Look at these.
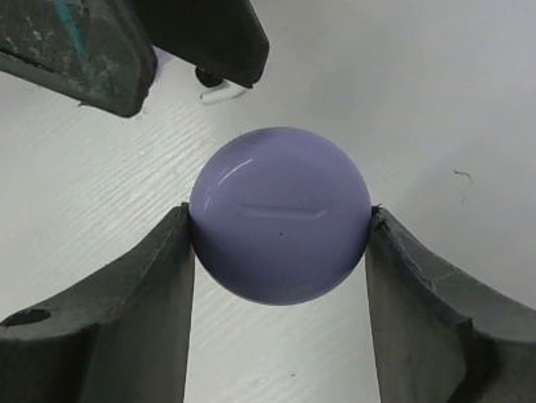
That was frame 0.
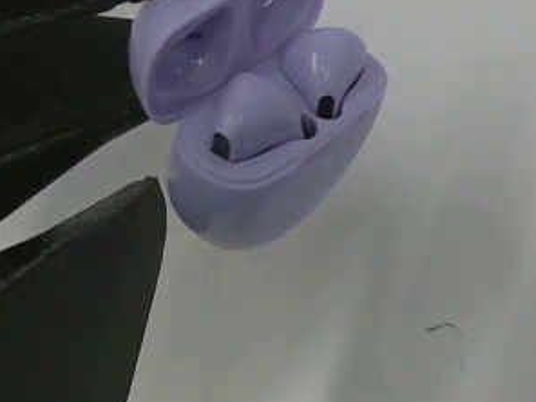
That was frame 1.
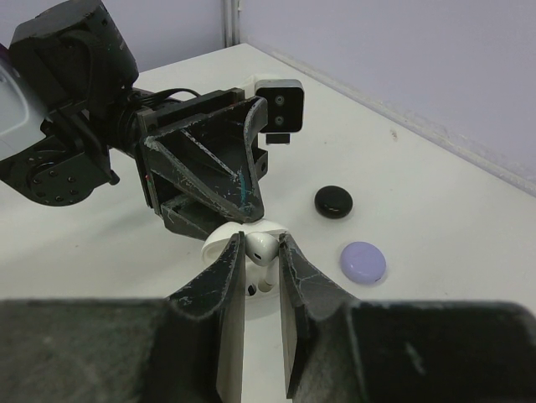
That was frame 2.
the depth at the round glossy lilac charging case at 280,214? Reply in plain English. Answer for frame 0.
Looking through the camera, the round glossy lilac charging case at 280,214 is about 13.0 cm away.
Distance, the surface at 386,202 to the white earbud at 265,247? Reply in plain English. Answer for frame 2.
In the real scene, the surface at 386,202 and the white earbud at 265,247 are separated by 34.0 cm, point to point.
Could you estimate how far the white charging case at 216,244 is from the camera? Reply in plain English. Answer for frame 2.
The white charging case at 216,244 has a depth from the camera of 15.5 cm.
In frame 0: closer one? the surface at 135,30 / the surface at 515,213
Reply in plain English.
In the depth comparison of the surface at 135,30 and the surface at 515,213, the closer one is the surface at 135,30.
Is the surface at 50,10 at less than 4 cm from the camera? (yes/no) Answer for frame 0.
No.
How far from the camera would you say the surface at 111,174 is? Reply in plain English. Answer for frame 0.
In camera coordinates, the surface at 111,174 has a depth of 29.6 cm.
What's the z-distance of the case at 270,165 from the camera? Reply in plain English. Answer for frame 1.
The camera sees the case at 270,165 at a depth of 11.8 cm.
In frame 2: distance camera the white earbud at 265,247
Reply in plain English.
The estimated depth of the white earbud at 265,247 from the camera is 14.0 cm.
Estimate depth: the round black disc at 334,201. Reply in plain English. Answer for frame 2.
In camera coordinates, the round black disc at 334,201 has a depth of 41.2 cm.
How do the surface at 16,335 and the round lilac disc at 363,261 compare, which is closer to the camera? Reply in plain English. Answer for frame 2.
Of the surface at 16,335 and the round lilac disc at 363,261, the one in front from the camera's view is the surface at 16,335.
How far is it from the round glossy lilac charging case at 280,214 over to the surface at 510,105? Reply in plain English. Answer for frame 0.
distance from the round glossy lilac charging case at 280,214 to the surface at 510,105 is roughly 18.6 cm
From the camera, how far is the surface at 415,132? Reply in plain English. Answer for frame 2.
Looking through the camera, the surface at 415,132 is about 55.7 cm away.
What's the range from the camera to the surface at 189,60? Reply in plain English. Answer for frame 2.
The camera is separated from the surface at 189,60 by 70.2 cm.
